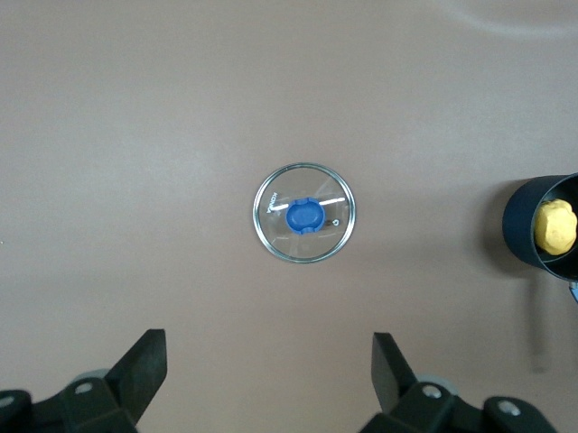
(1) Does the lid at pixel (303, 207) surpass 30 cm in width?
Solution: No.
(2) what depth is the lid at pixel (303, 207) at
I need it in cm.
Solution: 55.0
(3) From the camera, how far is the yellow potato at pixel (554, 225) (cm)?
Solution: 55.7
